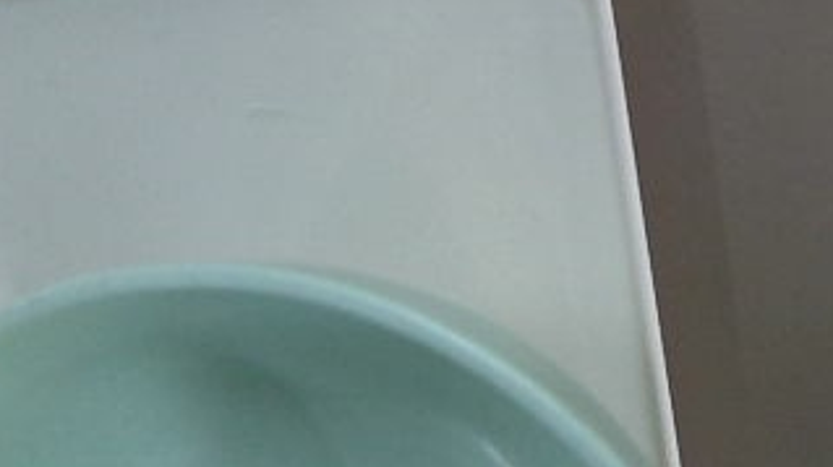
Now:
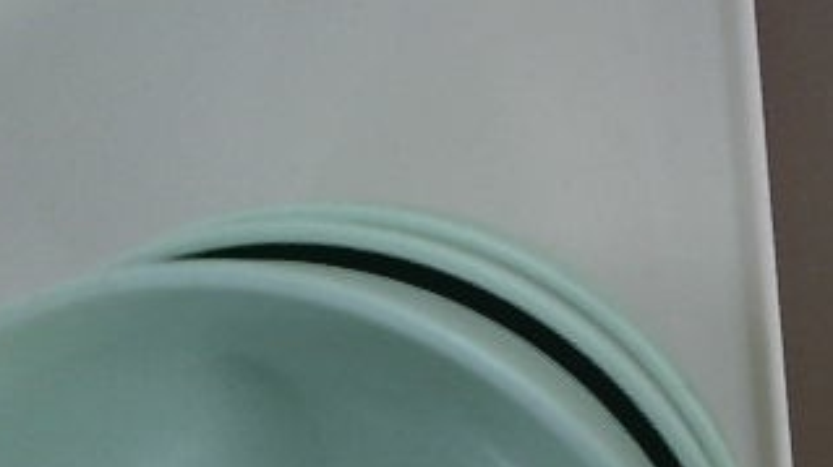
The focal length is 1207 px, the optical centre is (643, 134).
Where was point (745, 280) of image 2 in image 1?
[637, 327]
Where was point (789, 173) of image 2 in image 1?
[667, 240]
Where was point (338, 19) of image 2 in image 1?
[305, 135]
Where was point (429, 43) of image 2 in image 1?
[378, 151]
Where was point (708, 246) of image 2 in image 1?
[606, 301]
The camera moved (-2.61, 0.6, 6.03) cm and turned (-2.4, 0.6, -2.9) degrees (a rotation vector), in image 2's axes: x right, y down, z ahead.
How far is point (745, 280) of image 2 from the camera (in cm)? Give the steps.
Match in image 1: (637, 327)
Lens distortion: small
With the camera's turn undone = (637, 327) rotated by (2.4, -0.6, 2.9) degrees = (616, 275)
Parallax in x = 616 - 745 = -129 px
Pixels from centre = 616 - 643 = -27 px
Depth = (focal length * move right - pixels from centre * move ahead) / parallax = (1207 * (-2.61) - (-27) * 6.03) / (-129) = (-3150.27 - (-162.81)) / (-129) = -2987.46 / (-129) = 23.2 cm
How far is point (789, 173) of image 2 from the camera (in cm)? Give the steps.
Match in image 1: (667, 240)
Lens distortion: small
With the camera's turn undone = (667, 240) rotated by (2.4, -0.6, 2.9) degrees = (650, 190)
Parallax in x = 650 - 789 = -139 px
Pixels from centre = 650 - 643 = 7 px
Depth = (focal length * move right - pixels from centre * move ahead) / parallax = (1207 * (-2.61) - 7 * 6.03) / (-139) = (-3150.27 - 42.21) / (-139) = -3192.48 / (-139) = 23.0 cm
